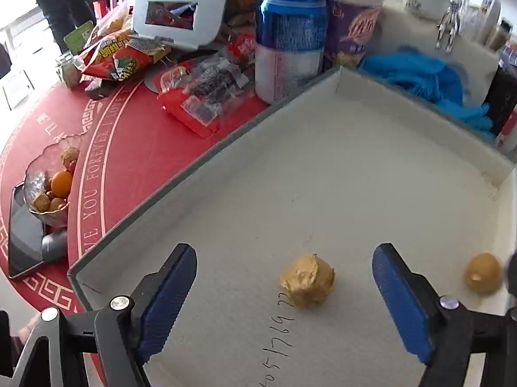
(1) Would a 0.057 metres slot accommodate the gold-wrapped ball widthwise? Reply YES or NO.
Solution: YES.
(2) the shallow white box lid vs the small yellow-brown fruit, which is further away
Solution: The shallow white box lid.
